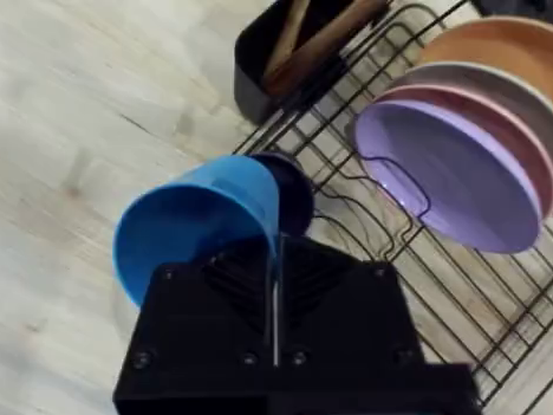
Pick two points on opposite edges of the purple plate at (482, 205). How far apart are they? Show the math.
Physical span ≈ 18.4 cm
Opposite edges: (360, 114), (538, 233)
Apparent span = √((538 - 360)² + (233 - 114)²) = 214 px
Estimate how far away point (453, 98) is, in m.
0.343
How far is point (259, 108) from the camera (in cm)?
37.5
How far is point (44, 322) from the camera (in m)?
0.407
